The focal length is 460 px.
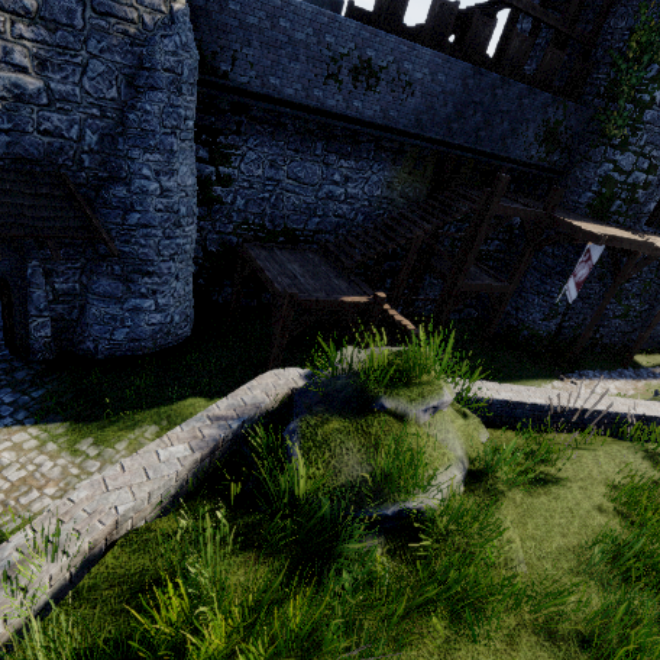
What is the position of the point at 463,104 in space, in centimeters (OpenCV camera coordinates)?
(491, -832, 1742)

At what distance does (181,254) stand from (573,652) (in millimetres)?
12410

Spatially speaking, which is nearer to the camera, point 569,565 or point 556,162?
point 569,565

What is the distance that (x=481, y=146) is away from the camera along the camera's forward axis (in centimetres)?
1879

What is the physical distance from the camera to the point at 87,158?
1126 centimetres

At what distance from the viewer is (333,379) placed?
19.1 feet

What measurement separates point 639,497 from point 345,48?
14.2 meters

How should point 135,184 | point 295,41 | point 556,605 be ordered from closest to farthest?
point 556,605 → point 135,184 → point 295,41

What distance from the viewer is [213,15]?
41.1 feet

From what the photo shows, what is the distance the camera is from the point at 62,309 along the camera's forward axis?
1280 centimetres

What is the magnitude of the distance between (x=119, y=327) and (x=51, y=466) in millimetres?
4379

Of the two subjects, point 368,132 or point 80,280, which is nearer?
point 80,280

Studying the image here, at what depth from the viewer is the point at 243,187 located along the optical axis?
15871 mm

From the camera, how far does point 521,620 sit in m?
4.29

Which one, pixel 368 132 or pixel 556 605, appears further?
pixel 368 132

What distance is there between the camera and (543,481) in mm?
6213

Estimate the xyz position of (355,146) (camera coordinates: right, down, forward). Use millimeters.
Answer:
(873, -6580, 16780)

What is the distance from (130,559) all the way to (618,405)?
8.75m

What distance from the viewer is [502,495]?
221 inches

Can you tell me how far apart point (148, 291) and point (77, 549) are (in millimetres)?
10321

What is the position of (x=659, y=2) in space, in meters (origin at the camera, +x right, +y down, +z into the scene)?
(12.62, -12.60, 18.41)

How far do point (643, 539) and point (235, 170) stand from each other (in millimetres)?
14417

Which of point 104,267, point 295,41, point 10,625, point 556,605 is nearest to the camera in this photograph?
point 10,625
